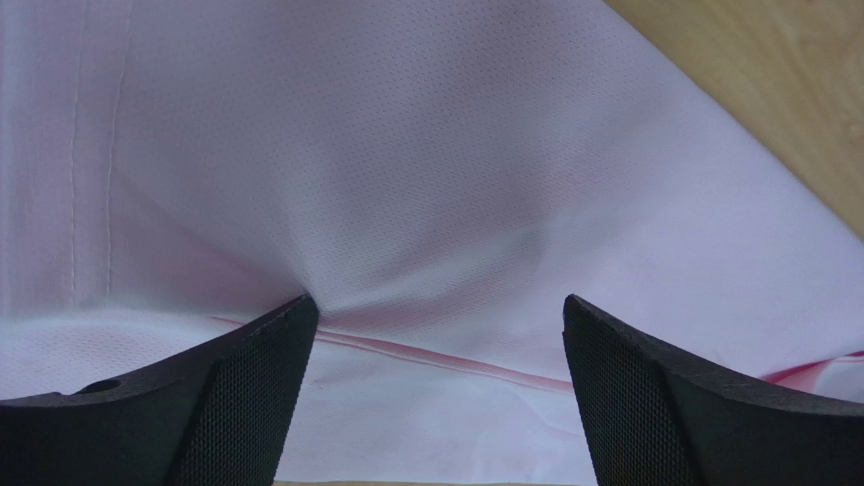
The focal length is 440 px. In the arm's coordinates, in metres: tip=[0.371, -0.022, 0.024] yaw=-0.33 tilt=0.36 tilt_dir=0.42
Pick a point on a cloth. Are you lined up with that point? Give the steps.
Cloth: pixel (439, 163)
Where the gripper would land: (425, 277)
Gap right in the image ≈ 0.003 m
Gap up in the image ≈ 0.046 m
Image right, in the arm's axes = (cos(yaw), sin(yaw)) = (cos(-0.33), sin(-0.33)) = (0.946, -0.324)
Image up, in the arm's axes = (-sin(yaw), cos(yaw)) = (0.324, 0.946)
Move = gap right × image right + gap up × image up = 0.003 × (0.946, -0.324) + 0.046 × (0.324, 0.946) = (0.018, 0.043) m
New position = tip + move = (0.371, -0.022) + (0.018, 0.043) = (0.389, 0.021) m
Distance to move = √(0.018² + 0.043²) = 0.047 m
Lined up (within 0.02 m)? 0.047 ≥ 0.02, so no
